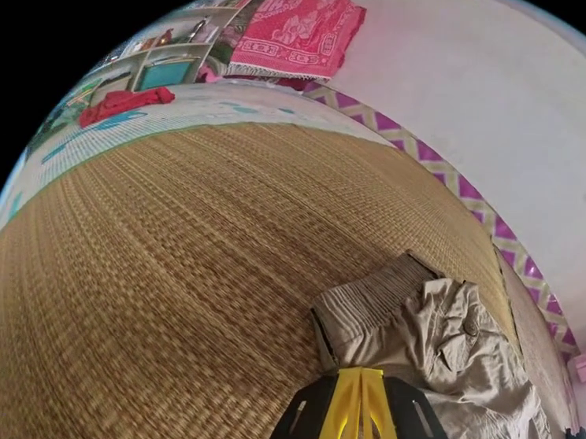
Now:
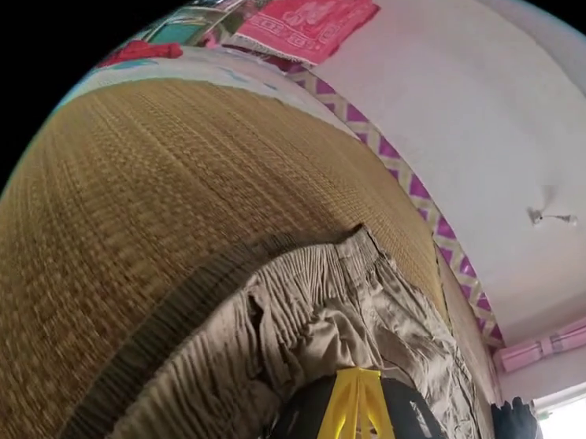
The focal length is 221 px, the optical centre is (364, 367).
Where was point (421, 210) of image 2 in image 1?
[475, 212]
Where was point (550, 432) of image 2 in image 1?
out of view
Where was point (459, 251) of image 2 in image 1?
[522, 252]
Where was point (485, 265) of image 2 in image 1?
[551, 264]
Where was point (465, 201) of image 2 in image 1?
[519, 196]
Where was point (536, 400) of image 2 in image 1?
out of view
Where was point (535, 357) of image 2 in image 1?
out of view
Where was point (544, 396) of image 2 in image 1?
out of view
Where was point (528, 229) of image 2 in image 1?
out of view
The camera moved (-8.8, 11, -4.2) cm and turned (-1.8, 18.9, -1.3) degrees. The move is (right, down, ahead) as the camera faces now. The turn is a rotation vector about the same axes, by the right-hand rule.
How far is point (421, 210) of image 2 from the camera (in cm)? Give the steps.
Match in image 1: (475, 212)
Lens distortion: too large to triangulate
Depth ≈ 218.5 cm
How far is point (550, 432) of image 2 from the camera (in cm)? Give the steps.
Match in image 1: out of view, so can't triangulate
Depth ≈ 227.0 cm
